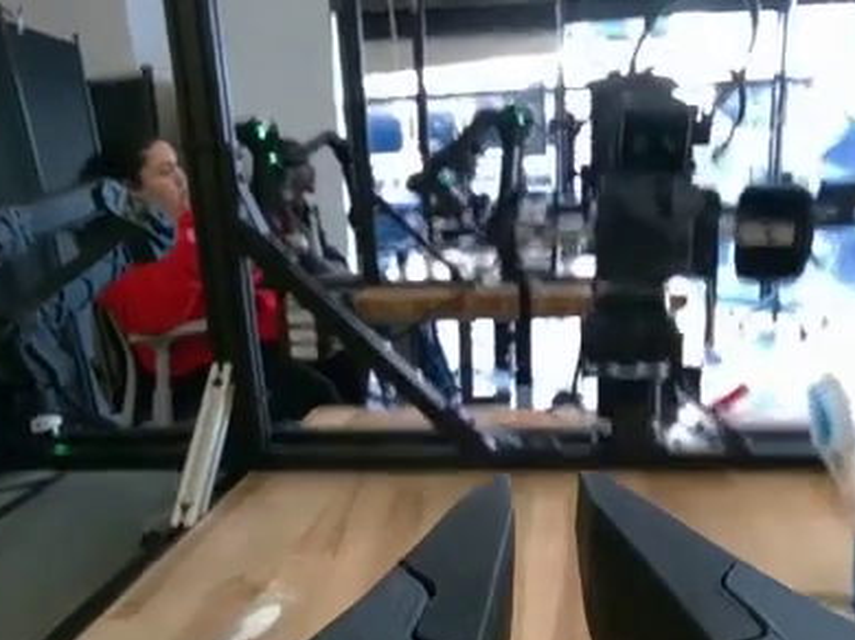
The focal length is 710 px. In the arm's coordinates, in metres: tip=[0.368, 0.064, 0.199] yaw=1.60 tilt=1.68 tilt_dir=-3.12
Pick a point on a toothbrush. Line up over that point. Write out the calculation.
Toothbrush: pixel (836, 435)
Spot straight below the gripper: below the image
Offset right in the image ≈ 0.113 m
Offset up in the image ≈ 0.148 m
Image right, in the arm's axes = (cos(yaw), sin(yaw)) = (cos(1.60), sin(1.60)) = (-0.029, 1.000)
Image up, in the arm's axes = (-sin(yaw), cos(yaw)) = (-1.000, -0.029)
Move = offset right · image right + offset up · image up = 0.113 · (-0.029, 1.000) + 0.148 · (-1.000, -0.029) = (-0.151, 0.109) m
Goal = tip + move = (0.368, 0.064) + (-0.151, 0.109) = (0.217, 0.173) m
Distance to move = √((-0.151)² + 0.109²) = 0.186 m
Lined up before the move (within 0.02 m)? 0.186 ≥ 0.02, so no
